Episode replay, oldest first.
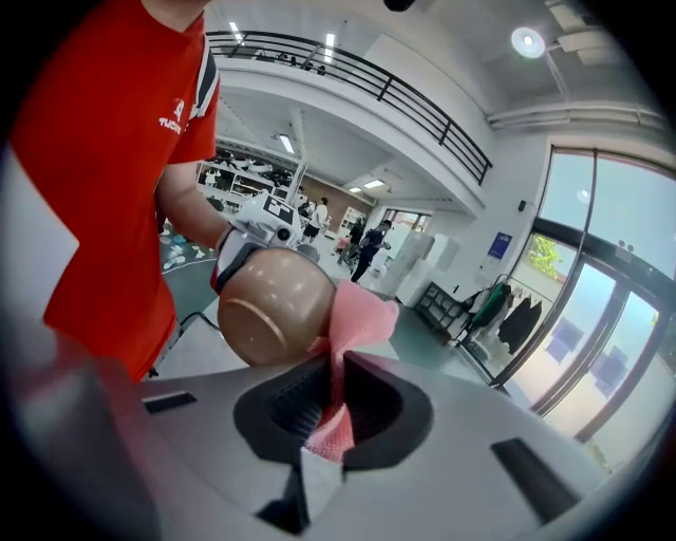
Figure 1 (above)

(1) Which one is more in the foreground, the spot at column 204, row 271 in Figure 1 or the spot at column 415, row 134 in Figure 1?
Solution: The spot at column 204, row 271 in Figure 1.
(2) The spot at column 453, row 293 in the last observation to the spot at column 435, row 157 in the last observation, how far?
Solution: 2.34 m.
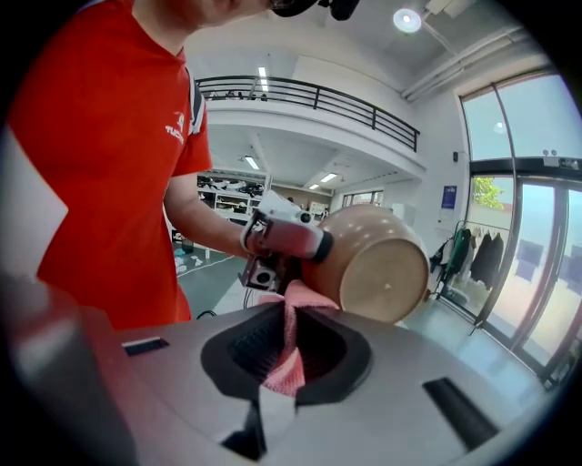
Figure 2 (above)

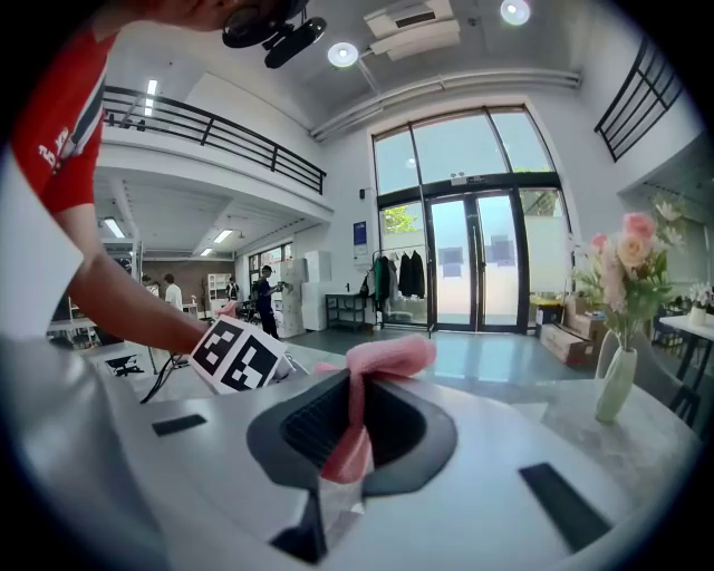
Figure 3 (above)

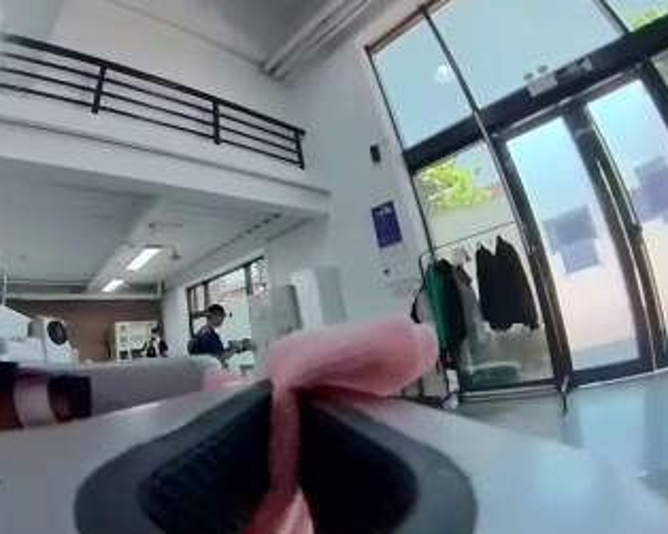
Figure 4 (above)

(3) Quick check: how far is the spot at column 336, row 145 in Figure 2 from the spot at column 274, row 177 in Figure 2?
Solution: 3.51 m.
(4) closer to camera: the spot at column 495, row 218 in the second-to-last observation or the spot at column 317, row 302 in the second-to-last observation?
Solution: The spot at column 495, row 218 in the second-to-last observation.
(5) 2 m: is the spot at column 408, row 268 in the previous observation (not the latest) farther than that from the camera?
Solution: Yep.
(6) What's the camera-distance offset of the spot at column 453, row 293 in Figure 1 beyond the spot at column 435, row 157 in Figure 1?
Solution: 0.56 m.
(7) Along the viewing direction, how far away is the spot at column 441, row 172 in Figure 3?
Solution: 2.50 m.
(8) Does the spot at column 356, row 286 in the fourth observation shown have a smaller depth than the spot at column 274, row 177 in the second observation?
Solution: Yep.
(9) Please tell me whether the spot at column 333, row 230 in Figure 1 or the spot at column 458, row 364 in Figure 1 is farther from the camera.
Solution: The spot at column 333, row 230 in Figure 1.
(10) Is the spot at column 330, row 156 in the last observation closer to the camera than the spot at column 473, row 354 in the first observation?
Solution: Nope.
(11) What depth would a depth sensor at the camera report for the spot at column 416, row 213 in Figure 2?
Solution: 2.34 m.
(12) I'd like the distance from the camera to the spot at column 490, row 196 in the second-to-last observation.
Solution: 2.14 m.
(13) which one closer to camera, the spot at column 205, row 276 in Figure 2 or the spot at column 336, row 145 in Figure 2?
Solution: The spot at column 205, row 276 in Figure 2.
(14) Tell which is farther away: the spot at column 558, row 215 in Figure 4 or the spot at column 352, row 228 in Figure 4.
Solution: The spot at column 352, row 228 in Figure 4.
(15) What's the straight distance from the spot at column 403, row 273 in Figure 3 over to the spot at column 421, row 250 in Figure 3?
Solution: 0.56 m.
